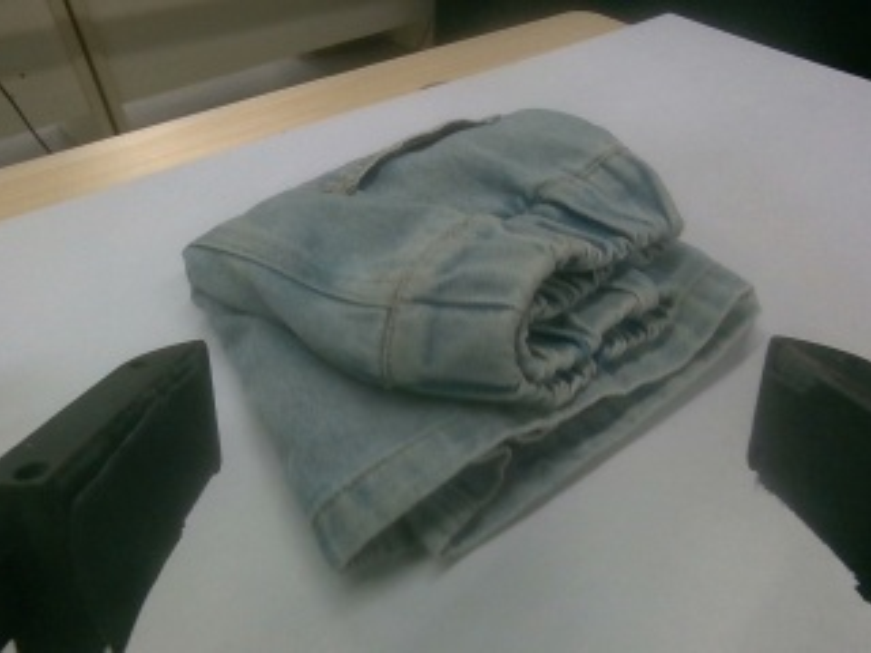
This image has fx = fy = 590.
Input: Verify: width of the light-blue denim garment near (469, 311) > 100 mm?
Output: yep
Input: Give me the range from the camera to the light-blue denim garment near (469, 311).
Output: approx. 6.9 in
